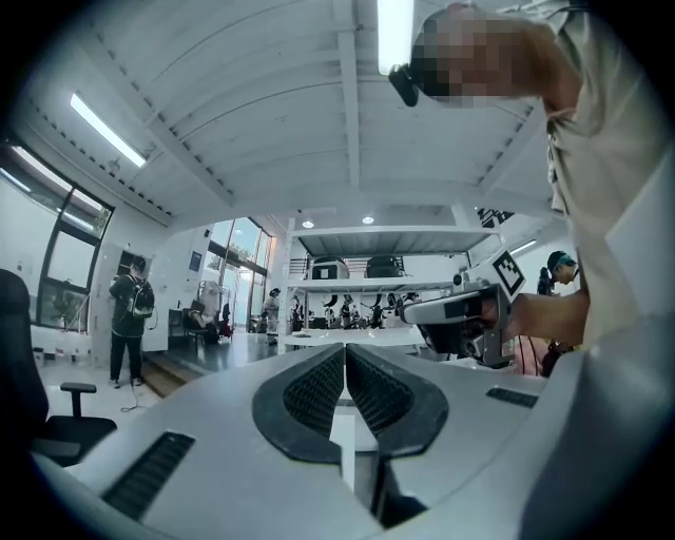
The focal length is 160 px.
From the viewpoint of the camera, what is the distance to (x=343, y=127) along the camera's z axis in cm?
130.9

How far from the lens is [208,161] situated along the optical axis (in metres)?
1.485

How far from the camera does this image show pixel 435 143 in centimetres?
139.1

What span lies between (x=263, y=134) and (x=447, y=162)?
222.5 cm

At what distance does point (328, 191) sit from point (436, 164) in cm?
149.1

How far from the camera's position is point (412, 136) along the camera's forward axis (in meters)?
1.356

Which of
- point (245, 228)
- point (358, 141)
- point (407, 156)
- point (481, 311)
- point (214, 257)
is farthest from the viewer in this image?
point (245, 228)

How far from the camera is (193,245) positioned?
3.094m

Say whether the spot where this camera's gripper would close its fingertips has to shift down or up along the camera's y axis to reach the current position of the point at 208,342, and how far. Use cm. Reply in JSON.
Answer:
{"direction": "down", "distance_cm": 177.6}

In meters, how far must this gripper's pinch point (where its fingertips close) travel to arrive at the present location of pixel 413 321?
0.114

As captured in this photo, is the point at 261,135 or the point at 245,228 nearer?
the point at 261,135

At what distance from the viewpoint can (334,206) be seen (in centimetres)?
214.8

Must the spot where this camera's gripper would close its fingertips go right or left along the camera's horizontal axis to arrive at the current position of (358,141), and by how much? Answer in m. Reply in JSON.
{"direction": "right", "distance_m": 0.147}

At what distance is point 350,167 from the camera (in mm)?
1608

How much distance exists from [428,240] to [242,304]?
6.166 metres

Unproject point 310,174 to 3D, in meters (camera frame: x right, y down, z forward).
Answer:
(-0.418, -1.267, 1.939)

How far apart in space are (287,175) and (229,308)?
4198 mm

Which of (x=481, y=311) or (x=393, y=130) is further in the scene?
(x=393, y=130)

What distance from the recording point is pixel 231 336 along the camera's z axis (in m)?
4.136

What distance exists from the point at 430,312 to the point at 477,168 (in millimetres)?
2639

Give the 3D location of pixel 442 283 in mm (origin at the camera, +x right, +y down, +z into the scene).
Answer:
(842, 120, 1208)

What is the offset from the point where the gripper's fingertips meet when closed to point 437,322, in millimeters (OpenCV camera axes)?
(111, 13, 67)

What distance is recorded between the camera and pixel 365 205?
2.107 m

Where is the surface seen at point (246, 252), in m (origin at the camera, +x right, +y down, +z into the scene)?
(-3.720, -0.636, 5.666)

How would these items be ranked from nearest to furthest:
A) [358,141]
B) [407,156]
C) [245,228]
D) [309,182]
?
[358,141] → [407,156] → [309,182] → [245,228]

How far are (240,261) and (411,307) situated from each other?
20.915 feet

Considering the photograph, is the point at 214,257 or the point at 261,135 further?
the point at 214,257
